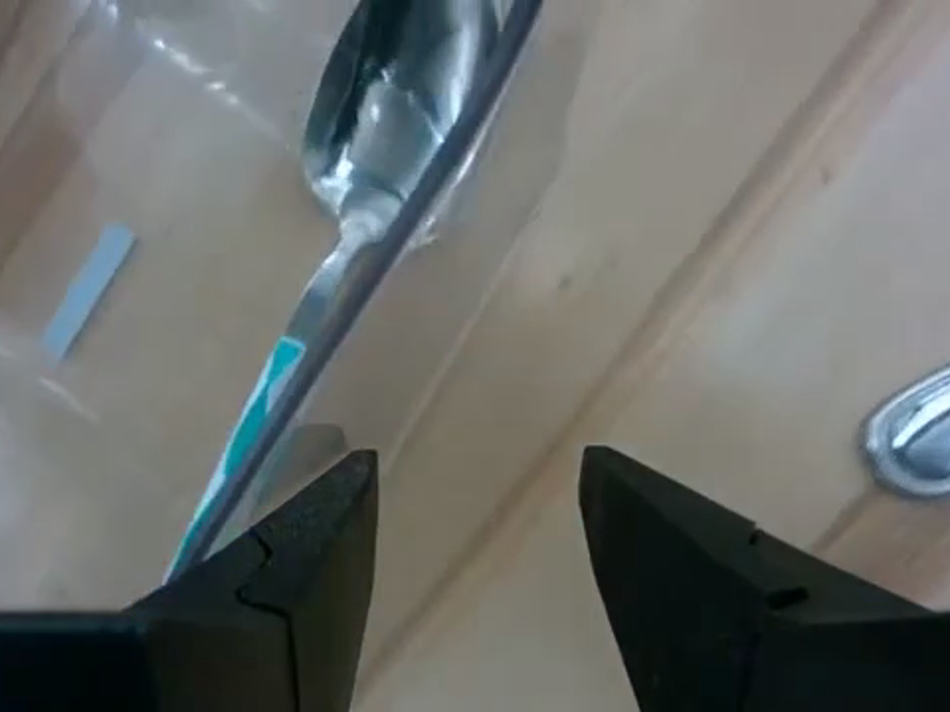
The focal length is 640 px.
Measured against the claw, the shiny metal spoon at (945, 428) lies right.
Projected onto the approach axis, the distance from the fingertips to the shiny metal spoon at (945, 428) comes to 18 mm.
